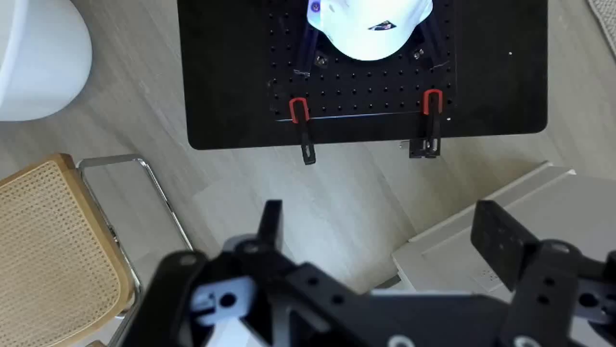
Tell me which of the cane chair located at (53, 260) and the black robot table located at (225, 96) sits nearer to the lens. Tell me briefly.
The black robot table, it seems.
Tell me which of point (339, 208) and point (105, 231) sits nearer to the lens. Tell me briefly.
Point (105, 231), it seems.
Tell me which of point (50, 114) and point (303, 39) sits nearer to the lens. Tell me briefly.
Point (303, 39), it seems.
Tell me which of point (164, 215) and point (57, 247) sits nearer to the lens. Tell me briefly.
Point (57, 247), it seems.
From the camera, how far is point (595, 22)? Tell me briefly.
131.1 centimetres from the camera.
